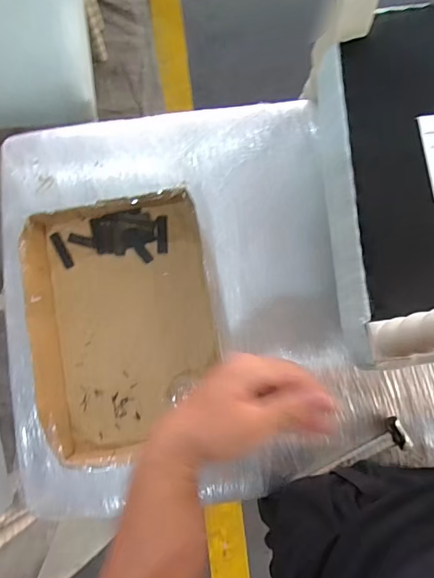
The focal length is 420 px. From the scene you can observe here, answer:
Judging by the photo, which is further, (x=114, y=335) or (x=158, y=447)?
(x=114, y=335)

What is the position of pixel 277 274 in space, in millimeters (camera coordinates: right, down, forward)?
(92, -22, 633)

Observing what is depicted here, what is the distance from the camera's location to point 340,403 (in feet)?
2.024

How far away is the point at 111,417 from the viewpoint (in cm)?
59.8

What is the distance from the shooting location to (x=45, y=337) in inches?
22.73

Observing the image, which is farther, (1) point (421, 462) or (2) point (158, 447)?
(1) point (421, 462)

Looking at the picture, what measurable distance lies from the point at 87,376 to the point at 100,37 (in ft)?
3.929

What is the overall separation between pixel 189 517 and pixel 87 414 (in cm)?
30.7

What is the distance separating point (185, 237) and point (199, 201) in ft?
0.209

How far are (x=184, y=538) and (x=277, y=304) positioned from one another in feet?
1.190

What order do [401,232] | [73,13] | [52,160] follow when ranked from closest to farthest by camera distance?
[401,232] → [52,160] → [73,13]

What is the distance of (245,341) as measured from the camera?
0.620 m

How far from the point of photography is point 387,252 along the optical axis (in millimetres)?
511

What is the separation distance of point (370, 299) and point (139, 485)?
0.329 meters

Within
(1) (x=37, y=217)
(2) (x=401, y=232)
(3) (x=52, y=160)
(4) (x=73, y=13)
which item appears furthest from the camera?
(4) (x=73, y=13)

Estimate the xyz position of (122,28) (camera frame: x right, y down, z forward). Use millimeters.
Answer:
(-326, -903, 1455)

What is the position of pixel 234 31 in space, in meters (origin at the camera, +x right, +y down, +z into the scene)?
(0.066, -0.972, 1.586)

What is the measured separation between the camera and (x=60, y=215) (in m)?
0.594

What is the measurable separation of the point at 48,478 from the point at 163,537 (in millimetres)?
362

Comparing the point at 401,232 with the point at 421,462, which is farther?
the point at 421,462

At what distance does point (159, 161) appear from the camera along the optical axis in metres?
0.652

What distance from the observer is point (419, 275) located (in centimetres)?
51.1

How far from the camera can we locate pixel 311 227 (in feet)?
2.086
